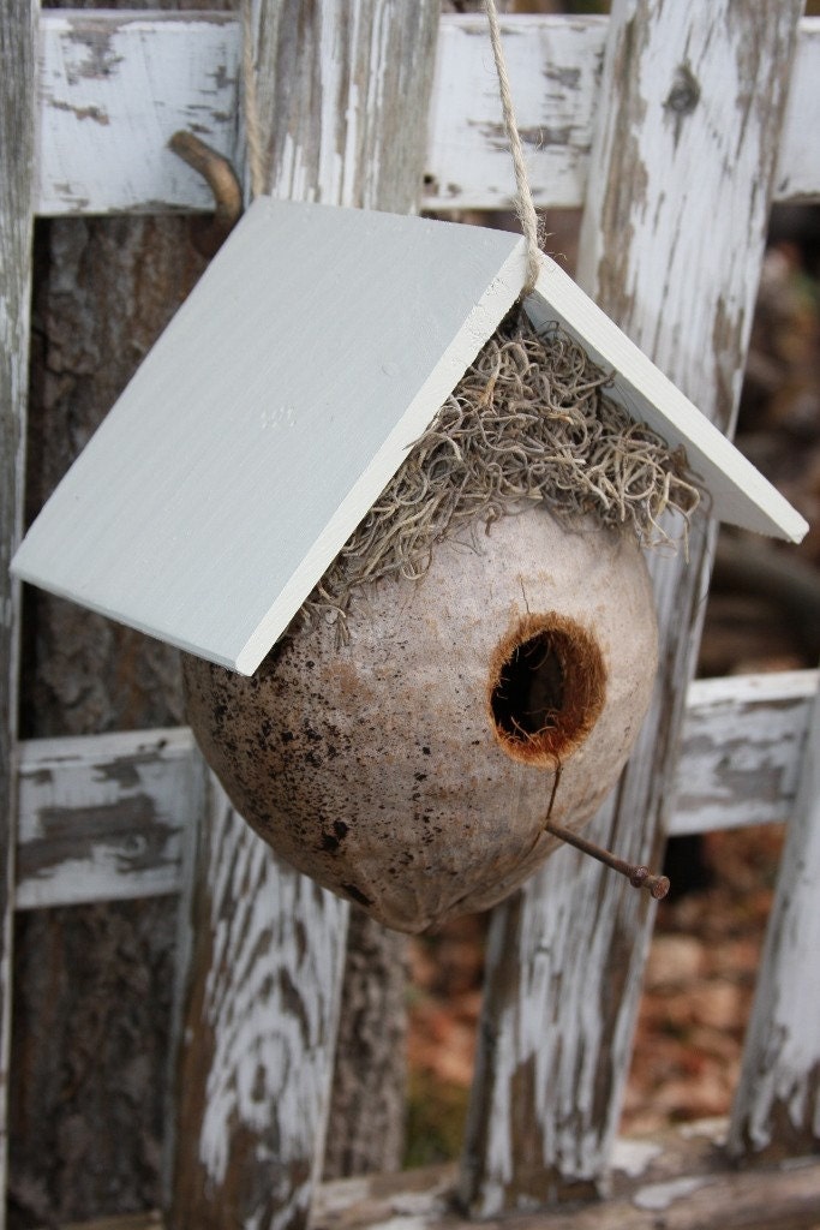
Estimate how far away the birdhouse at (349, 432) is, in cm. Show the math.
Edge pixels: (14, 577), (699, 412)
Actual size ≈ 23.2 cm
Size in the image = √((699 − 14)² + (577 − 412)²) = 705 px
Focal length ≈ 3460 px
Distance from the camera = focal length × actual size / size in the image = 3460 × 23.2 / 705 = 113.9 cm
